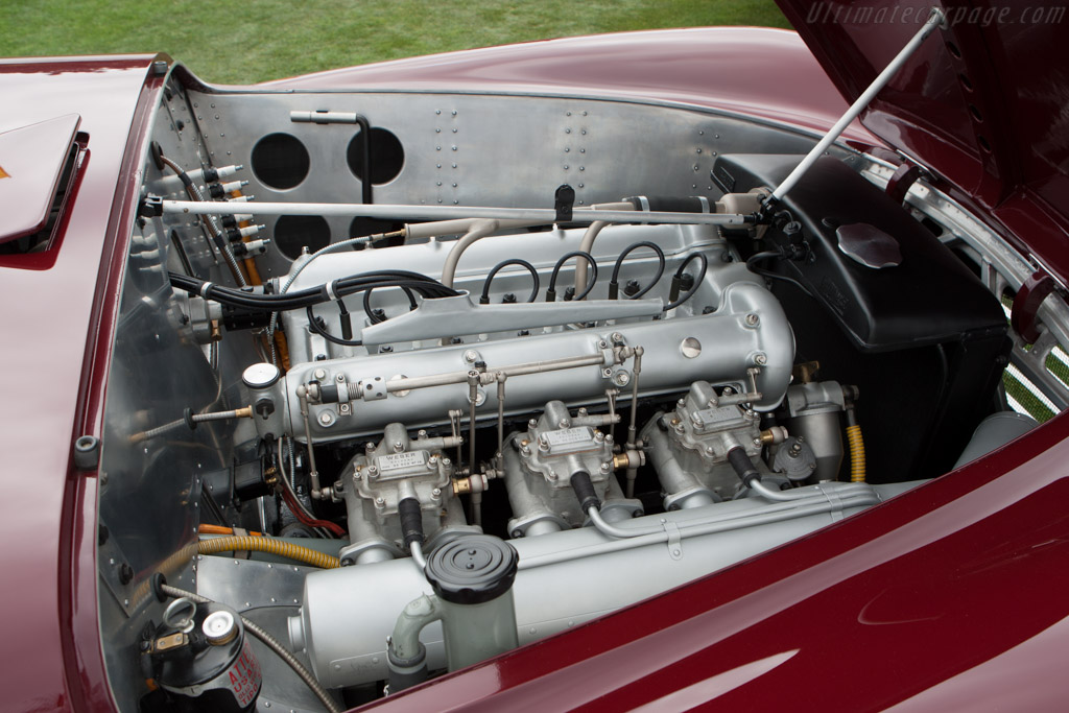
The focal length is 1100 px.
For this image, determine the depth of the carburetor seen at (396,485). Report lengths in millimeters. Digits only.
1483
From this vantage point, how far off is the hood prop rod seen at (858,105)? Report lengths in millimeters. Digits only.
1627
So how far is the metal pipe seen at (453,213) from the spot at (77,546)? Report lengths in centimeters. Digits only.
66.8
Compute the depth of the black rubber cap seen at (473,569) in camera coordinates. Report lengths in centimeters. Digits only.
111.0
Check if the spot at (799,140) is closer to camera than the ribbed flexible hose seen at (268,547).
No
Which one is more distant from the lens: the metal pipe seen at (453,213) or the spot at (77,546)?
metal pipe seen at (453,213)
